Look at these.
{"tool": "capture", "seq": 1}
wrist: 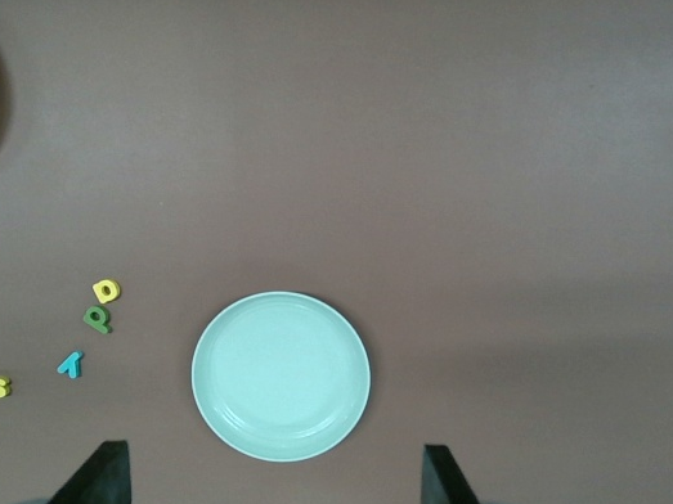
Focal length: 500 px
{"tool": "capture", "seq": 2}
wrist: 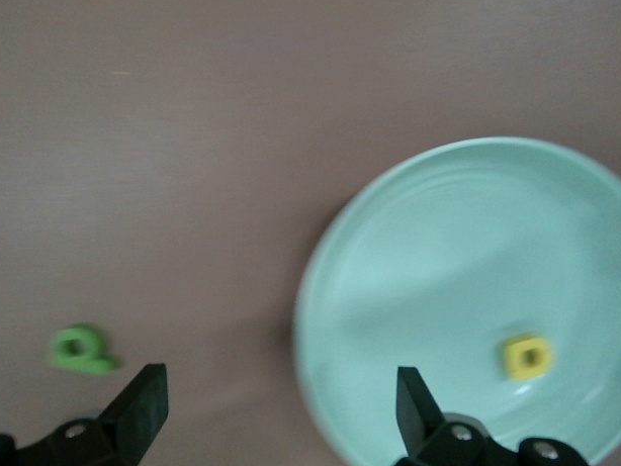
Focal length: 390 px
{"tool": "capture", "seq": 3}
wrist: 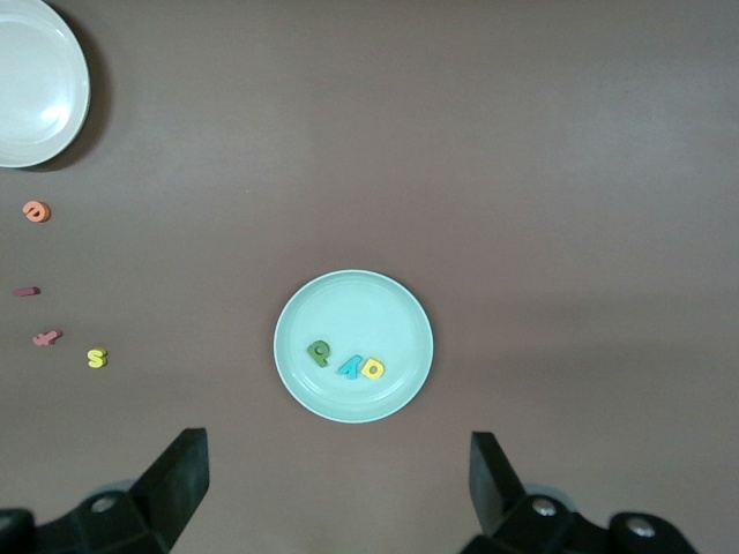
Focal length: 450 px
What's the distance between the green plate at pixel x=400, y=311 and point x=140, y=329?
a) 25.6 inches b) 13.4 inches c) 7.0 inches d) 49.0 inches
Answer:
b
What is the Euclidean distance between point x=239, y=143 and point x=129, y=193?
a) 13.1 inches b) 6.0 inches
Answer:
b
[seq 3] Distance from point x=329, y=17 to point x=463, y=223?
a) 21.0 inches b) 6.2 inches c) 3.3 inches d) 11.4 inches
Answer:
d
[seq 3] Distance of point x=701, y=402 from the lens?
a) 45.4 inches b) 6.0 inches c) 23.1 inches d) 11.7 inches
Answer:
c
